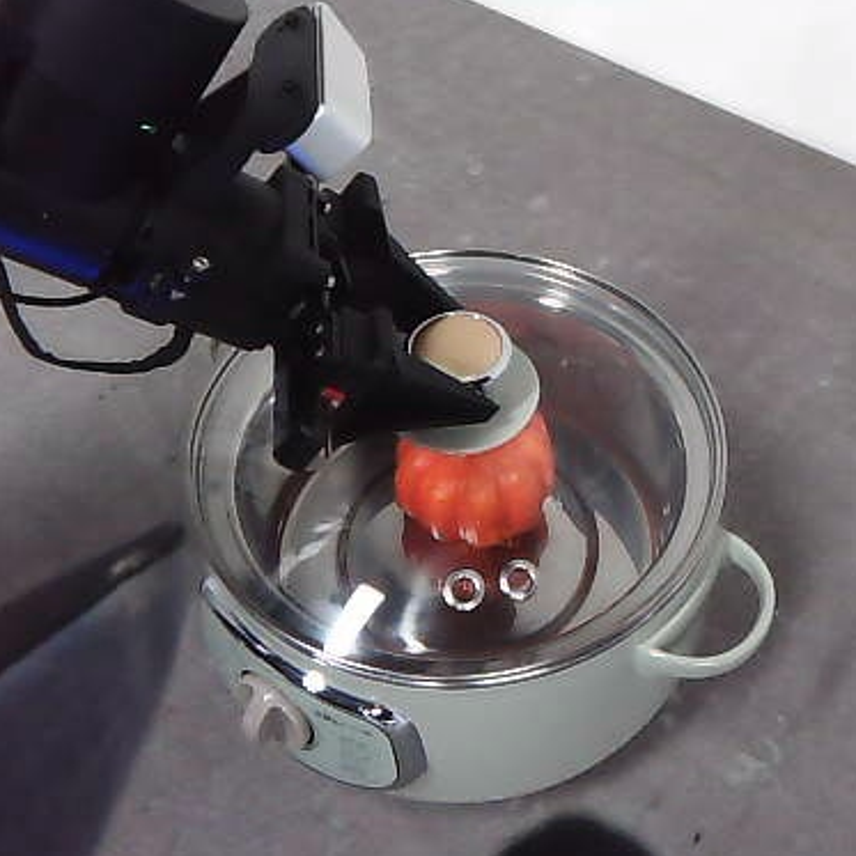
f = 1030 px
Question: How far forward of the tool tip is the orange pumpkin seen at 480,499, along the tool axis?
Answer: 32.1 centimetres

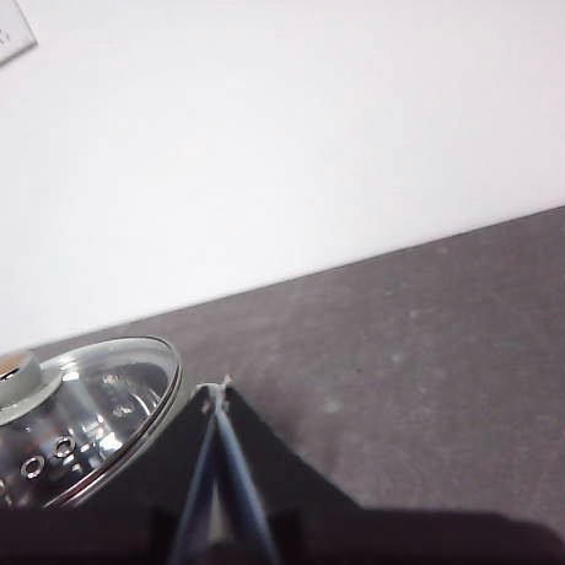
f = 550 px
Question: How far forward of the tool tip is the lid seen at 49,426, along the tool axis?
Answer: 23.9 centimetres

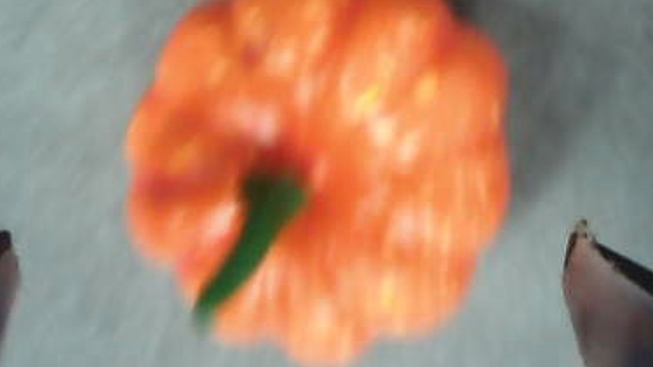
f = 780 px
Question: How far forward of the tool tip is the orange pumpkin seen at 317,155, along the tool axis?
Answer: 2.2 centimetres

